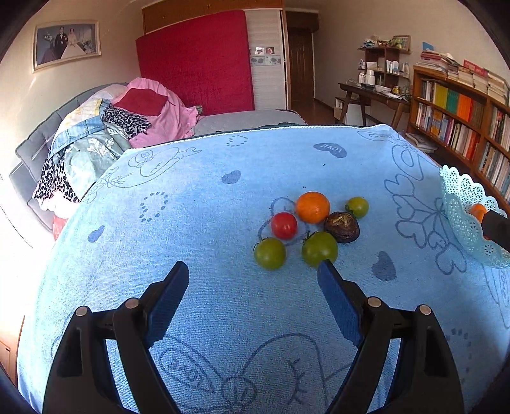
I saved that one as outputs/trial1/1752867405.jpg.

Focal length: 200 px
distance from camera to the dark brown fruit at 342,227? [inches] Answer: Around 7.5 in.
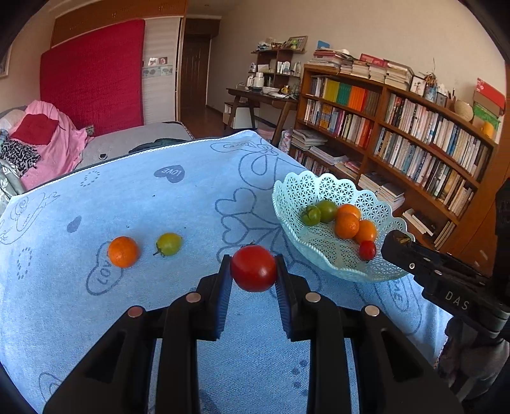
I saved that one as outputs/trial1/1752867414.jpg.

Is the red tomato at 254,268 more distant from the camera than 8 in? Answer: No.
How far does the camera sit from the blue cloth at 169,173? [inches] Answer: Around 14.5 in.
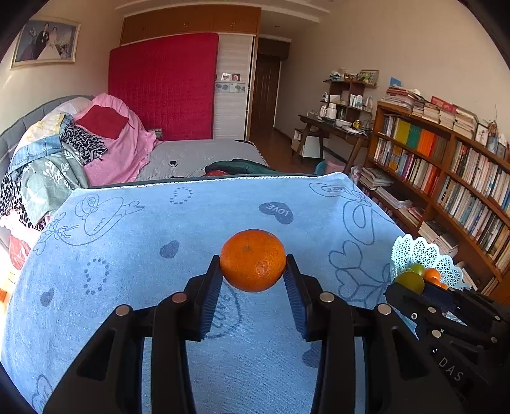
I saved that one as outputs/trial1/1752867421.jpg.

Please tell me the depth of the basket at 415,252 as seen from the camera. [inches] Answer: Around 10.4 in.
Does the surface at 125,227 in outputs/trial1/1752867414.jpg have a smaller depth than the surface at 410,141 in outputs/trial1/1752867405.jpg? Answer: Yes.
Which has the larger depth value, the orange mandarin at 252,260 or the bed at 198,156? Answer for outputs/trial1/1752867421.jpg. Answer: The bed.
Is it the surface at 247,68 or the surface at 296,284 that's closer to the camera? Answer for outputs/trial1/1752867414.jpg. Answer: The surface at 296,284.
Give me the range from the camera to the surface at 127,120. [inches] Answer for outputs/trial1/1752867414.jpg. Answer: Around 85.8 in.
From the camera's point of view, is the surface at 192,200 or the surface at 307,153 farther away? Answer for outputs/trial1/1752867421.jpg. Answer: The surface at 307,153.
